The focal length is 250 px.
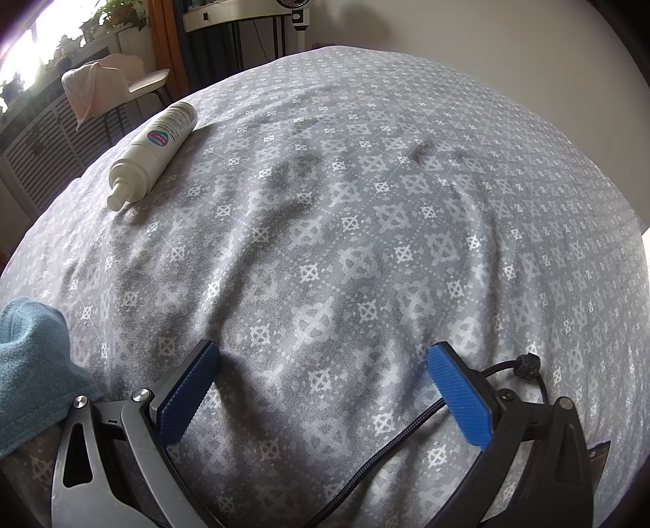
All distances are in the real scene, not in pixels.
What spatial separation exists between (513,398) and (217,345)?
134 mm

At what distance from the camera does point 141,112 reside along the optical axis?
49.27 inches

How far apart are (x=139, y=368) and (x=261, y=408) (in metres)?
0.071

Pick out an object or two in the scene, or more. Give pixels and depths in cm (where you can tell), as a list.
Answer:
- white pump bottle (152,156): 15.9 cm
- grey patterned bedsheet (345,203): 16.0 cm
- blue cloth (29,366)
- black cable (401,437)

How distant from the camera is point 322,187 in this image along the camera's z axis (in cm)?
16.8

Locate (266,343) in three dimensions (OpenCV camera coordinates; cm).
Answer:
(-2.7, 3.7, 11.8)

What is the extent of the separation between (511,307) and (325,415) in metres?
0.129

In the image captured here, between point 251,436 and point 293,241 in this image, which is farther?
point 293,241

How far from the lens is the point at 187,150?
0.664 feet

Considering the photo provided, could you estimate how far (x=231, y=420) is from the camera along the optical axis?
98 mm

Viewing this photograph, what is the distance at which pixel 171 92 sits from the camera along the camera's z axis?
116.9 centimetres

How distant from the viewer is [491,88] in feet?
1.180

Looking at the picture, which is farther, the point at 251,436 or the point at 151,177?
the point at 151,177

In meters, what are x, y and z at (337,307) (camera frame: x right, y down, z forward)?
(0.008, 0.020, 0.127)

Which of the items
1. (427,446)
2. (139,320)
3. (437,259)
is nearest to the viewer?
(427,446)

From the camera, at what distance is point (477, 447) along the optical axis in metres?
0.085

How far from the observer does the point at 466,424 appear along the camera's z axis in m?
0.064

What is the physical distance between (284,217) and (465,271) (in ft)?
0.388
